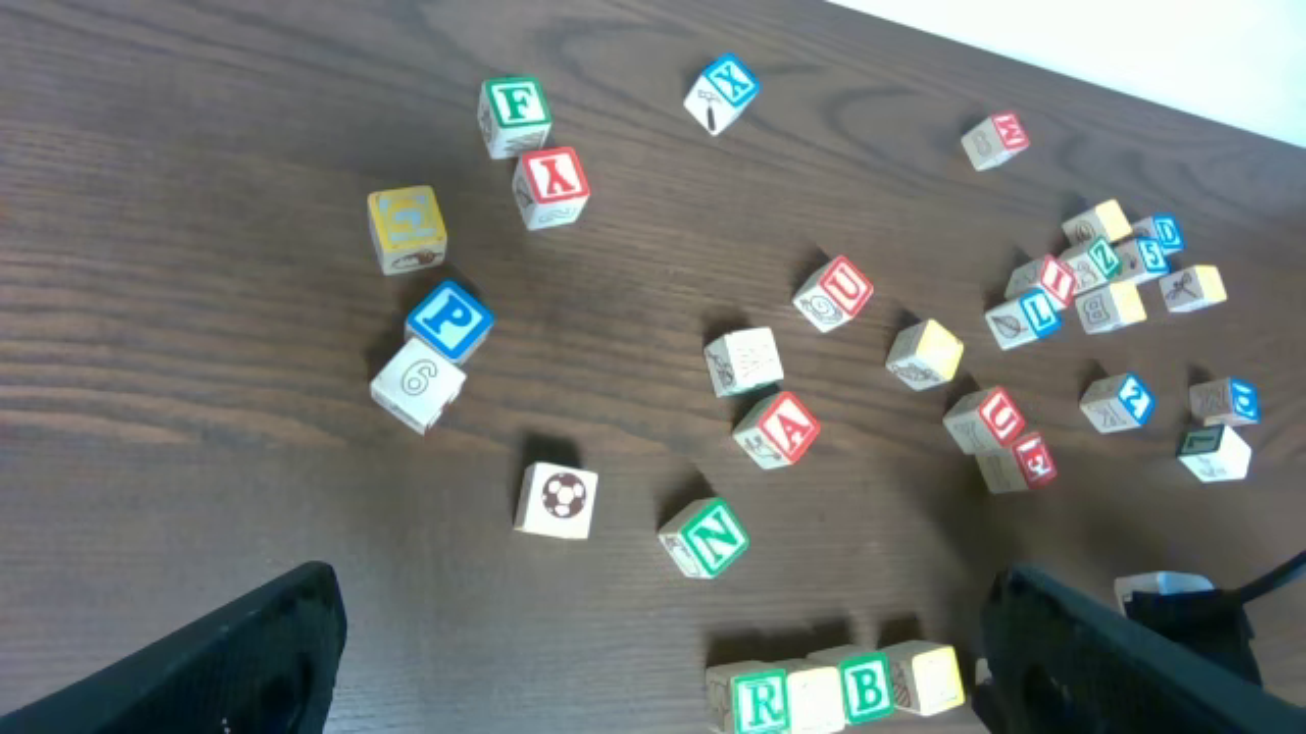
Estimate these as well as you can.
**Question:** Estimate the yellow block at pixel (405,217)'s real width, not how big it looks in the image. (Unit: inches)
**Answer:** 1.2 inches.

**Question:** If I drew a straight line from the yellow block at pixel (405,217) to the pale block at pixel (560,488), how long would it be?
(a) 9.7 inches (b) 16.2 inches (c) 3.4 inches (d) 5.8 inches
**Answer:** d

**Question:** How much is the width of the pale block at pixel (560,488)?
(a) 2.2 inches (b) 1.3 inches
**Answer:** b

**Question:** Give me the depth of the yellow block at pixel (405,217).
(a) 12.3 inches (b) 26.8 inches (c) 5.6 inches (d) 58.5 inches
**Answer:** a

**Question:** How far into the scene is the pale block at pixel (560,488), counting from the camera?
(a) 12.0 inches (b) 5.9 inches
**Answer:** a

